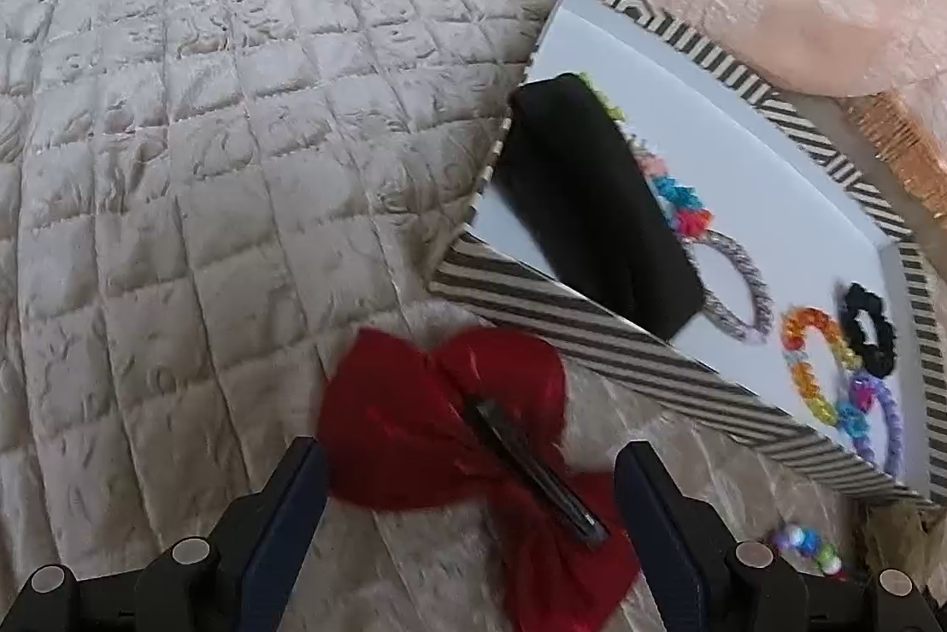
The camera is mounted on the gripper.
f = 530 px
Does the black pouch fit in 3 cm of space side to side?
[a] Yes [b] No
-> b
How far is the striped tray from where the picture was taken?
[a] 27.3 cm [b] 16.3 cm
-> b
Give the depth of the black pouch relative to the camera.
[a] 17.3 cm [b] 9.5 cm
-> a
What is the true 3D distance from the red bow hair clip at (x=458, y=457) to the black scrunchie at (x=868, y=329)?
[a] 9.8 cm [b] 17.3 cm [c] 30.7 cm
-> c
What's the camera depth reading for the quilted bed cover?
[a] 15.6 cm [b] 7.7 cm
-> a
